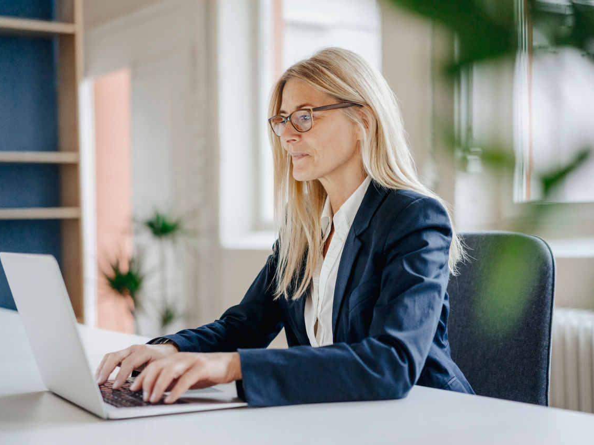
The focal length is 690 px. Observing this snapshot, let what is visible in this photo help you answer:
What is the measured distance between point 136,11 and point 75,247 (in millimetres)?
2214

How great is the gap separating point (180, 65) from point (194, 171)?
698mm

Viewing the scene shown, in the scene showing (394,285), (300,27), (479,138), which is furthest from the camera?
(300,27)

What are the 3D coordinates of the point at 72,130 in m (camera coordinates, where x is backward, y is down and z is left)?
(-3.25, -0.43, 1.05)

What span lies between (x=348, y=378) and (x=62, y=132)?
2.73m

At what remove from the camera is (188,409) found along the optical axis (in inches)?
34.9

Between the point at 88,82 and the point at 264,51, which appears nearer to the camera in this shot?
the point at 264,51

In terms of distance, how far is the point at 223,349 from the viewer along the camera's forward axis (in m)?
1.42

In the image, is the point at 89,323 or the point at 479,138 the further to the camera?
the point at 89,323

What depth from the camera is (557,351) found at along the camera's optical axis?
2.33 m

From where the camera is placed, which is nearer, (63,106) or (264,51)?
(63,106)

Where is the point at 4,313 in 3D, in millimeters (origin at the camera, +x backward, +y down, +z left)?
(-2188, 286, 919)

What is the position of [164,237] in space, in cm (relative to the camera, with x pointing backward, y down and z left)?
(-417, 9, 80)

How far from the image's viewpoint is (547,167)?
22cm

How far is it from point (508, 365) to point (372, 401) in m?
0.57

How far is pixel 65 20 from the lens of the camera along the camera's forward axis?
3.26 metres

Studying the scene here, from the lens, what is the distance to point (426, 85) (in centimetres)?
27

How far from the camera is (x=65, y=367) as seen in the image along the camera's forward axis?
3.05 feet

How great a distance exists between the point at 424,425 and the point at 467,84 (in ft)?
2.13

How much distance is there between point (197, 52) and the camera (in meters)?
4.22

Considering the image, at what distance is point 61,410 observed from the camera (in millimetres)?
928

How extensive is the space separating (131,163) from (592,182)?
16.6 feet

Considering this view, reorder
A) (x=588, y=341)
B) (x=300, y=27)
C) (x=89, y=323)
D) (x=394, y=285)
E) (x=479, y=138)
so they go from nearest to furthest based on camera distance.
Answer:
(x=479, y=138) → (x=394, y=285) → (x=588, y=341) → (x=300, y=27) → (x=89, y=323)
